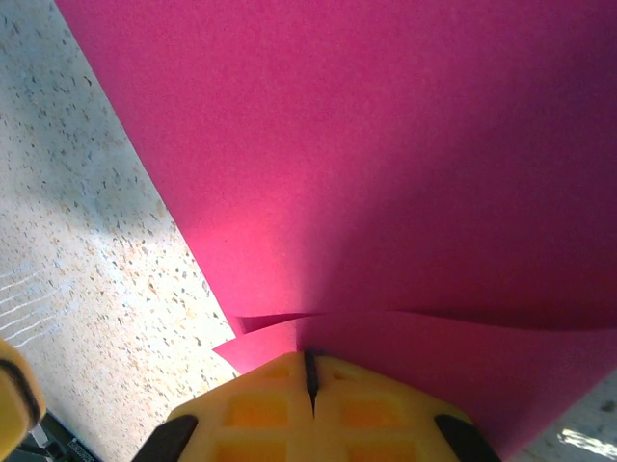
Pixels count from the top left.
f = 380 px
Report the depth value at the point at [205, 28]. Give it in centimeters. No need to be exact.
7
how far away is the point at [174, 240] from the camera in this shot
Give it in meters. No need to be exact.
0.11
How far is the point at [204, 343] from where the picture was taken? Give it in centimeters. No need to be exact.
12
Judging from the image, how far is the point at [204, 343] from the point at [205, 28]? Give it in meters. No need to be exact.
0.09
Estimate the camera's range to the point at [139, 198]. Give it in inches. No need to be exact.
4
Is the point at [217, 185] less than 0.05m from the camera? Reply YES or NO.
NO
